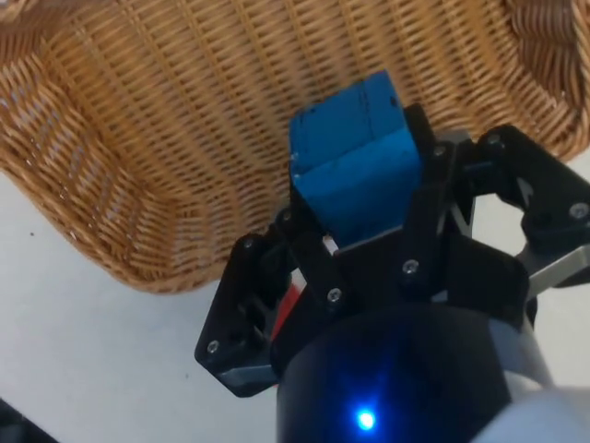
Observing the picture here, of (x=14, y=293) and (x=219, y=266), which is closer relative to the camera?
(x=219, y=266)

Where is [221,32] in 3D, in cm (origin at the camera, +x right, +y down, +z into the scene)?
(-4.0, -10.5, 29.8)

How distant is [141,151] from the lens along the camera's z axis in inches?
13.50

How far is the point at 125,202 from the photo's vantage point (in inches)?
13.78

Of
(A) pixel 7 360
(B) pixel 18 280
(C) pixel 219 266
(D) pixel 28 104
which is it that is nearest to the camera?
(D) pixel 28 104

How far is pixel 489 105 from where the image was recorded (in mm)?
315

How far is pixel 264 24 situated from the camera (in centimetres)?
29.5

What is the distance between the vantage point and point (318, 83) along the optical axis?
12.39 inches

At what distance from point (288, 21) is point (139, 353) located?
31.8 centimetres

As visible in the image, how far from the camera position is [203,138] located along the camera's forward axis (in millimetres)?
337

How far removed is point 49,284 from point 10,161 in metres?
0.172

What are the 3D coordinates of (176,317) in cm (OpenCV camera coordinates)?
(-9.8, 7.1, 45.9)

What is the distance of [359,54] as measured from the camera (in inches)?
11.98

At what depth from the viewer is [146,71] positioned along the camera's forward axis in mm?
312

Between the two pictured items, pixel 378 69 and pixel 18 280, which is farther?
pixel 18 280

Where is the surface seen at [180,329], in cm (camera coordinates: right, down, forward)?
(-9.7, 8.2, 46.8)

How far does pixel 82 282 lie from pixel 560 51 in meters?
0.358

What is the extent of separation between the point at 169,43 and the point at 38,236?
0.189 m

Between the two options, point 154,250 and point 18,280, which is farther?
point 18,280

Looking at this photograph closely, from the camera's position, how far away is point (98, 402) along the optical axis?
1.749ft

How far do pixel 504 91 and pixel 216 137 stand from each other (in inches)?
6.53

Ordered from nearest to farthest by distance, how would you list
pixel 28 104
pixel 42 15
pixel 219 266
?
pixel 42 15
pixel 28 104
pixel 219 266

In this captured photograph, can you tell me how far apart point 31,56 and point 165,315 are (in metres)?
0.227
